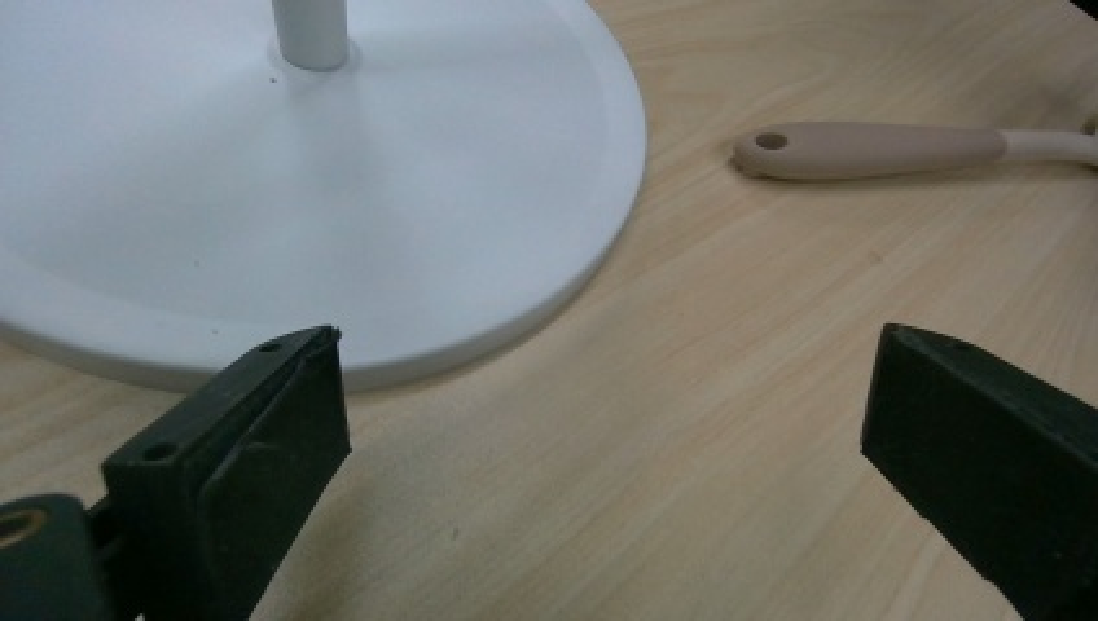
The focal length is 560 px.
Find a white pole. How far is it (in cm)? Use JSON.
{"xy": [314, 32], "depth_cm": 15.2}
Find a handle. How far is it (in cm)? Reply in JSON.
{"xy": [809, 151], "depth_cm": 20.2}
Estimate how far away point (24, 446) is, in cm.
10.8
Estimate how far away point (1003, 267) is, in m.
0.22
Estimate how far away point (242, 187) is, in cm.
13.6
